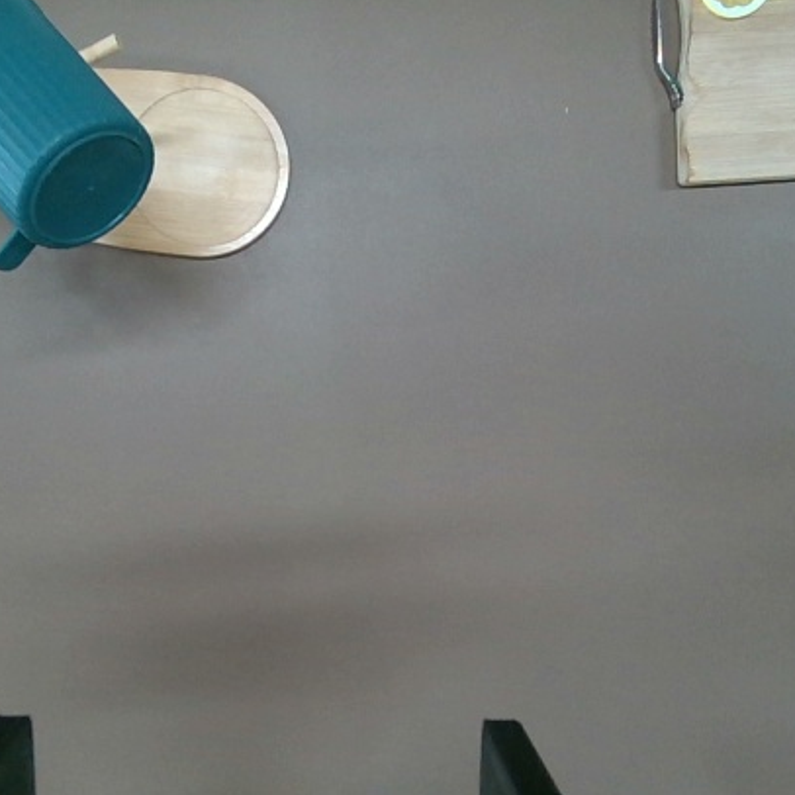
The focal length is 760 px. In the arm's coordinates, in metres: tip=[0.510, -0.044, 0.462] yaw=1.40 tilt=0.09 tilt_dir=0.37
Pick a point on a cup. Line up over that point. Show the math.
Cup: at (32, 134)
Where the gripper would land: (272, 431)
Error right in the picture ≈ -0.098 m
Error up in the picture ≈ 0.171 m
Picture right, in the arm's axes = (cos(yaw), sin(yaw)) = (cos(1.40), sin(1.40)) = (0.170, 0.985)
Picture up, in the arm's axes = (-sin(yaw), cos(yaw)) = (-0.985, 0.170)
Move = error right × picture right + error up × picture up = -0.098 × (0.170, 0.985) + 0.171 × (-0.985, 0.170) = (-0.185, -0.067) m
Goal = tip + move = (0.510, -0.044) + (-0.185, -0.067) = (0.325, -0.111) m
Distance to move = √((-0.185)² + (-0.067)²) = 0.197 m
Already lined up (within 0.02 m)? 0.197 ≥ 0.02, so no
